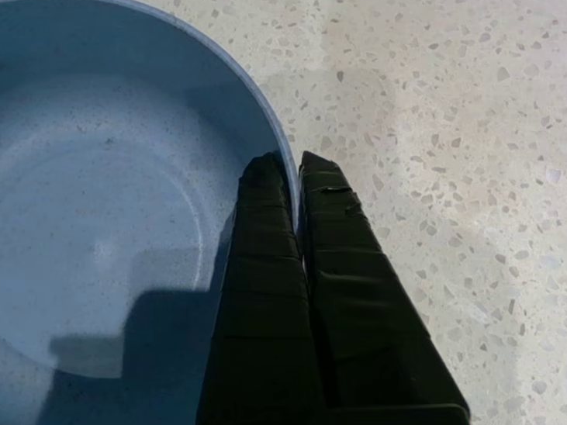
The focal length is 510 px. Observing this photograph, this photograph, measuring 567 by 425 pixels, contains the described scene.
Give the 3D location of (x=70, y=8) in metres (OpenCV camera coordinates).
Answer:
(-0.058, -0.055, 0.131)

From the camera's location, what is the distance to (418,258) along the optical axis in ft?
0.59

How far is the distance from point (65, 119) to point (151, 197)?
0.04m

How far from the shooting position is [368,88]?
20.4cm

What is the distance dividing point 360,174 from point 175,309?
8.2 cm

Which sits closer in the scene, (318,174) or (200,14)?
(318,174)

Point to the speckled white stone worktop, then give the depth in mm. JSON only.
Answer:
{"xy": [489, 140], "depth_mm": 196}

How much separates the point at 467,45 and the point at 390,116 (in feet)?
0.15

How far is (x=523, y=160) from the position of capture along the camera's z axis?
0.635 ft

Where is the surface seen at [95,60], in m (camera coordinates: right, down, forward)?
(-0.057, -0.046, 0.147)

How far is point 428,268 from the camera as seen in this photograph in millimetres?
178

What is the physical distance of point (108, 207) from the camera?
164mm

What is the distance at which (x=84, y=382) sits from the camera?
0.495 feet

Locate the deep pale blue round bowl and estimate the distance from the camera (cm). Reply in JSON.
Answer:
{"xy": [8, 234], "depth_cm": 15.7}

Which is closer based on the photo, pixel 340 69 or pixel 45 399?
pixel 45 399

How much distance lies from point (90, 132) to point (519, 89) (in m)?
0.16

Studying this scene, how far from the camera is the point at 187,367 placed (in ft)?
0.50

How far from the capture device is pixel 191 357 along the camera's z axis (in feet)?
0.51
